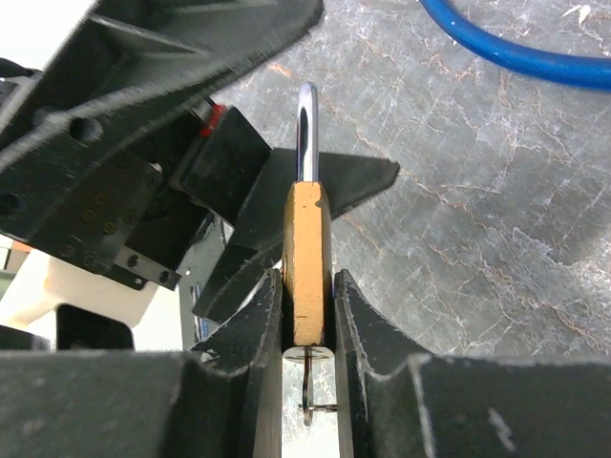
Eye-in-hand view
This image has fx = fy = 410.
### distance from camera to the point at (234, 119)? [cm] No need to be exact. Say it as you would aloud.
twenty-one centimetres

### From the camera's point of view, is the point at (106, 377) or the point at (357, 97) farther away?
the point at (357, 97)

### camera to the point at (114, 142) distance pls
[cm] No need to be exact. Say it as you would aloud.
thirteen centimetres

